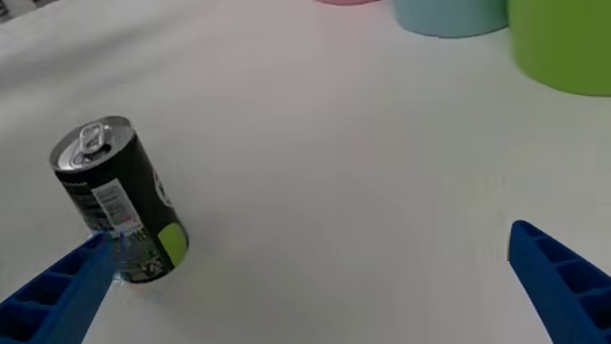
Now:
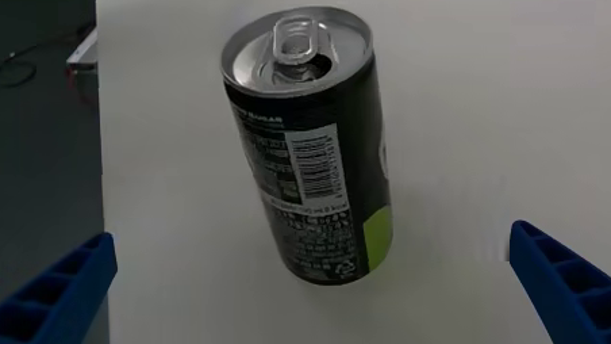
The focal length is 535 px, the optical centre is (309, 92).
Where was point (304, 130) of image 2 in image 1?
[101, 185]
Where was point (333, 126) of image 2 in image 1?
[116, 179]
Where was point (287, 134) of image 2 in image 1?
[92, 190]
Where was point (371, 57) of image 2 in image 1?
[133, 136]
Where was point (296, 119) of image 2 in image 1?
[95, 181]
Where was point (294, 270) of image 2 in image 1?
[128, 278]
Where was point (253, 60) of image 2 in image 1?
[69, 155]
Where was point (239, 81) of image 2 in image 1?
[62, 168]
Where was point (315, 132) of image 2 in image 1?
[107, 185]
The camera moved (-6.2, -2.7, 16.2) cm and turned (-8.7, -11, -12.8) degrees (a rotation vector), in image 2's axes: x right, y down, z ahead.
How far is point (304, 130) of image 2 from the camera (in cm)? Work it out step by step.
Same point in image 1: (101, 185)
Lens distortion: small
Corrected for the turn = (101, 185) rotated by (8.7, 11, 12.8) degrees = (207, 66)
Disparity in x = 207 - 304 = -97 px
Pixels from centre = 207 - 309 = -102 px
Depth = (focal length * move right - pixels from centre * move ahead) / disparity = (535 * (-6.2) - (-102) * 16.2) / (-97) = (-3317 - (-1652.4)) / (-97) = -1664.6 / (-97) = 17.2 cm
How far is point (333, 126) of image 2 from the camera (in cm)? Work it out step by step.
Same point in image 1: (116, 179)
Lens distortion: small
Corrected for the turn = (116, 179) rotated by (8.7, 11, 12.8) degrees = (222, 64)
Disparity in x = 222 - 333 = -111 px
Pixels from centre = 222 - 309 = -87 px
Depth = (focal length * move right - pixels from centre * move ahead) / disparity = (535 * (-6.2) - (-87) * 16.2) / (-111) = (-3317 - (-1409.4)) / (-111) = -1907.6 / (-111) = 17.2 cm
